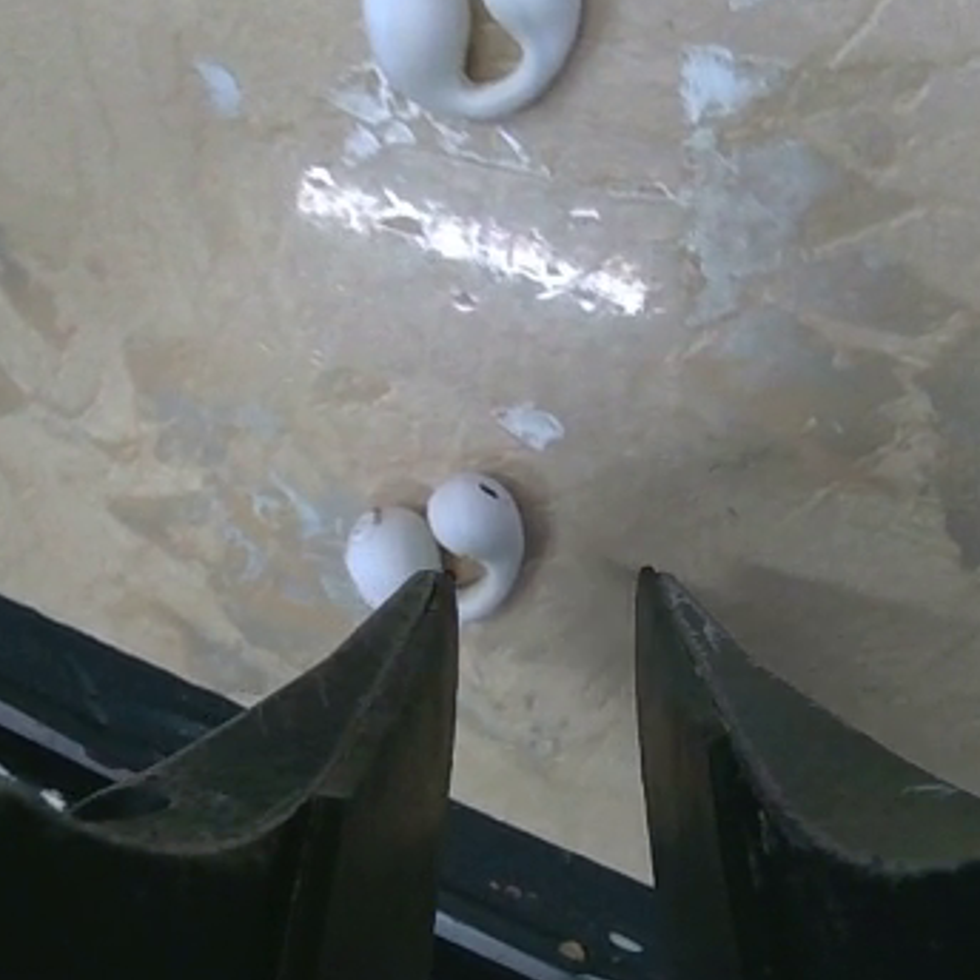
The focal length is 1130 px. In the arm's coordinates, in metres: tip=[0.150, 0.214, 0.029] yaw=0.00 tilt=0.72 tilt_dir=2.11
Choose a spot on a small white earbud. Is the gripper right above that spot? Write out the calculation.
Small white earbud: at (477, 522)
Going straight down, the gripper lands at: (598, 549)
Offset right in the image ≈ -0.015 m
Offset up in the image ≈ 0.005 m
Image right, in the arm's axes = (cos(yaw), sin(yaw)) = (cos(0.00), sin(0.00)) = (1.000, 0.000)
Image up, in the arm's axes = (-sin(yaw), cos(yaw)) = (0.000, 1.000)
Move = offset right · image right + offset up · image up = -0.015 · (1.000, 0.000) + 0.005 · (0.000, 1.000) = (-0.015, 0.005) m
New position = tip + move = (0.150, 0.214) + (-0.015, 0.005) = (0.135, 0.219) m
Length of the move = √((-0.015)² + 0.005²) = 0.016 m
Lined up (within 0.02 m)? 0.016 < 0.02, so yes
